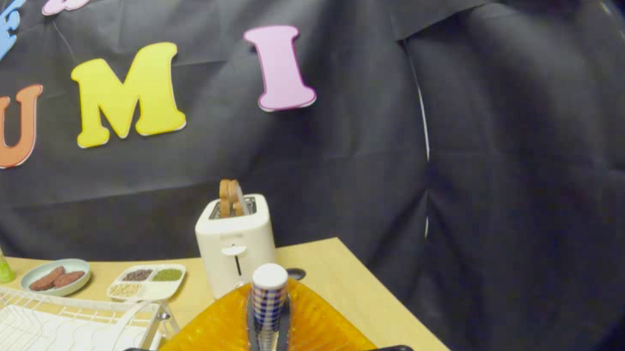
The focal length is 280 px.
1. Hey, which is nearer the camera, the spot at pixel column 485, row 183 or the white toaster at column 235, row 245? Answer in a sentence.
The closer one is the white toaster at column 235, row 245.
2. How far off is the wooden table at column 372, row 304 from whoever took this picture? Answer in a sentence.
Its depth is about 38.3 centimeters.
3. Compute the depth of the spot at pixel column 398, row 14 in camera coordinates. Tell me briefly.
Approximately 72.9 centimeters.
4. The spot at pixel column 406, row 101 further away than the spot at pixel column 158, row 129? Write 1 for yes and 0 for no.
1
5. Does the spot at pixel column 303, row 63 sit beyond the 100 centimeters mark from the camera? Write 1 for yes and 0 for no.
0
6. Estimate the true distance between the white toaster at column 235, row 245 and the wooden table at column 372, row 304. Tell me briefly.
Around 24.2 centimeters, point to point.
